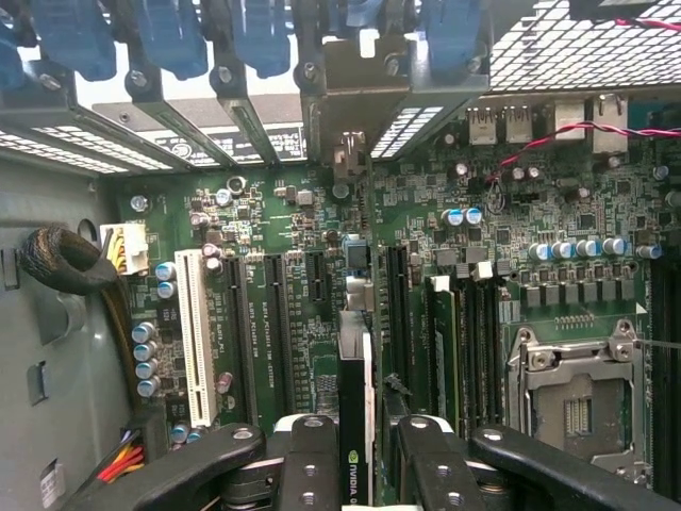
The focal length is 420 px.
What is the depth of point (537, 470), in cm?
8.6
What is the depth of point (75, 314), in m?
0.168
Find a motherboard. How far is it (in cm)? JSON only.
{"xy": [493, 282], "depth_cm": 20.9}
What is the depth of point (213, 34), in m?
0.093
